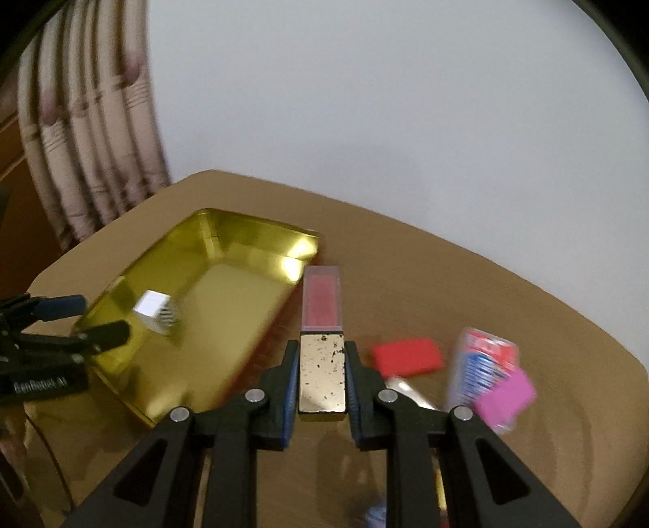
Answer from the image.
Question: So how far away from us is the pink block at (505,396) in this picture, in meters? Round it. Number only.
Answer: 0.14

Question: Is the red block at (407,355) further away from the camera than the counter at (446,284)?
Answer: no

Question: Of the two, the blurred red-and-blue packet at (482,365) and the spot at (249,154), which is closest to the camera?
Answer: blurred red-and-blue packet at (482,365)

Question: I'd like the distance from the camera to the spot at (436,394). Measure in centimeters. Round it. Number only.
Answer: 21

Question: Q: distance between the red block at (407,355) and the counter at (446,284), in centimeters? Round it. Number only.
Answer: 15

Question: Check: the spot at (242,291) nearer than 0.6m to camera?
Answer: yes

